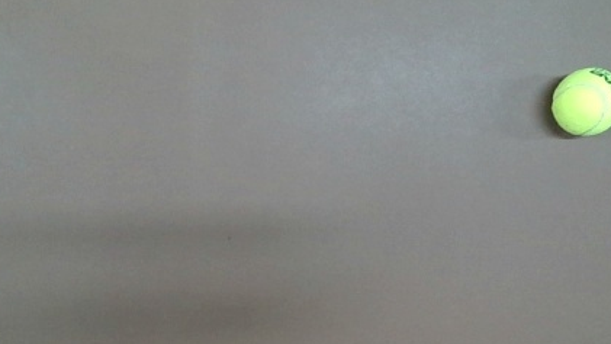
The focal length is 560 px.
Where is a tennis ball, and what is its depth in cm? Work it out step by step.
Position in the image: (588, 100)
Edge pixels: (588, 68), (588, 135)
Apparent span = 135 − 68 = 67 px
True span ≈ 6.5 cm
Distance = focal length × true span ÷ apparent span = 560 × 6.5 ÷ 67 = 54.3 cm
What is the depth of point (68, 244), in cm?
64.2
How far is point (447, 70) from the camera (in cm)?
59.4
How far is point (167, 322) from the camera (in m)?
0.66
